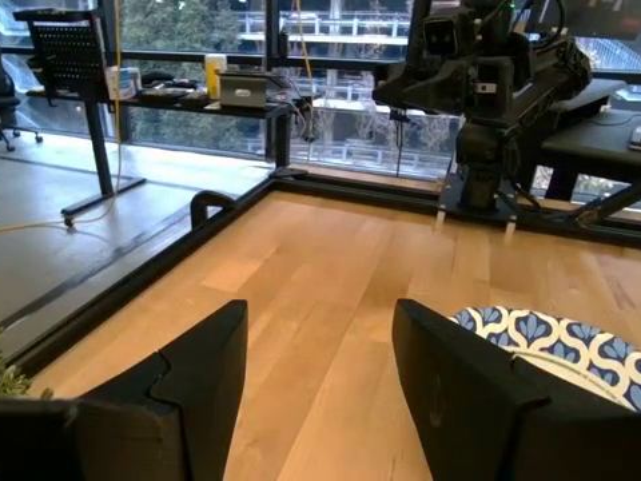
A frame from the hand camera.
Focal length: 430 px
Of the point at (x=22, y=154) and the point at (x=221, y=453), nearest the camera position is the point at (x=221, y=453).
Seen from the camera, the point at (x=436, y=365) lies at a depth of 8.4 cm.
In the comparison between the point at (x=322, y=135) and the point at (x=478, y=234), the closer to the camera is the point at (x=478, y=234).
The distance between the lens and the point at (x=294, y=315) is 46.9 cm.
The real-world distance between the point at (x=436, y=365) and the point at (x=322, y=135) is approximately 354.6 cm.
